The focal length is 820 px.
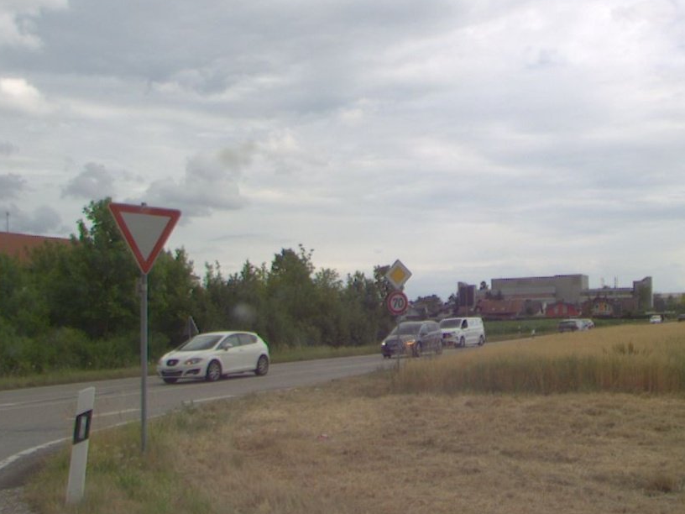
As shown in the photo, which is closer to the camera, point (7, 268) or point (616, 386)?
point (616, 386)

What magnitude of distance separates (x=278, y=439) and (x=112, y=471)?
9.64 feet

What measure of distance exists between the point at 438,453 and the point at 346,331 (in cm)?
5047

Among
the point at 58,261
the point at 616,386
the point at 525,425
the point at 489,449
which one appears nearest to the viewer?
the point at 489,449

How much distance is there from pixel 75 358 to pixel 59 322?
6492 mm

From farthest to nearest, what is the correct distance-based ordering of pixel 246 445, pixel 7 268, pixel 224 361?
pixel 7 268
pixel 224 361
pixel 246 445

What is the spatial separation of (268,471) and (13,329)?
31.0 m

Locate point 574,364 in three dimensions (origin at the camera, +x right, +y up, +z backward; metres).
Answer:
(4.79, -2.12, -16.46)

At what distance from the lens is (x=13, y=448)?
35.2ft

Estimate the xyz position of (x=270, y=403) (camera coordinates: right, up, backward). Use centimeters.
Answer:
(-130, -263, -1543)

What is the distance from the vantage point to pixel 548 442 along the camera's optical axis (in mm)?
10112

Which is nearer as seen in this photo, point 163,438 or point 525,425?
point 163,438

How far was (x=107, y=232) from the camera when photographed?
142 feet

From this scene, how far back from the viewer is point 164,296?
44.8 meters

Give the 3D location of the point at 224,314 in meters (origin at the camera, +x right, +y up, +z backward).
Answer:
(-6.72, -3.25, -48.87)

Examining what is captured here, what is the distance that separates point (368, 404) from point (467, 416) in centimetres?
247

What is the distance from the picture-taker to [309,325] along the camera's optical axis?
57.9 meters

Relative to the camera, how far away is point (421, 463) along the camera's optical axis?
9.09 metres

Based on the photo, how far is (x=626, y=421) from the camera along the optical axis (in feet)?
39.6

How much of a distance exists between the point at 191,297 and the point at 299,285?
12.9m

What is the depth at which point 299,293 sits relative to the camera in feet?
195

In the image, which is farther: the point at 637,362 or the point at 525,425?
the point at 637,362

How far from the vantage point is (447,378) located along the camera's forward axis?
18608mm
